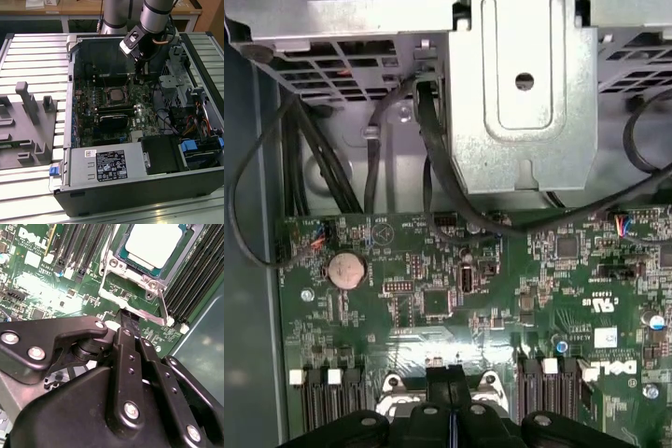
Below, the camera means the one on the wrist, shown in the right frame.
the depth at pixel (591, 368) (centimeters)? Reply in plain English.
Estimated at 19.5 cm.
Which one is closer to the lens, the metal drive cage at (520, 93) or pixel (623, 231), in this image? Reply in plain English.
That would be the metal drive cage at (520, 93).
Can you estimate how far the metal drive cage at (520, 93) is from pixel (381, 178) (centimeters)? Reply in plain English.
Around 11.5 cm.
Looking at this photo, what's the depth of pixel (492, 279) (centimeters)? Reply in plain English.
Roughly 20.9 cm from the viewpoint.
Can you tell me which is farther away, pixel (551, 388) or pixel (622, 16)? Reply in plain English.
Looks like pixel (551, 388).
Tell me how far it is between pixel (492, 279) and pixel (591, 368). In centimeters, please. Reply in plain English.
roughly 6.8 cm
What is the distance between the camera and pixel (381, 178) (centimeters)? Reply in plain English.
I'd say 21.7 cm.
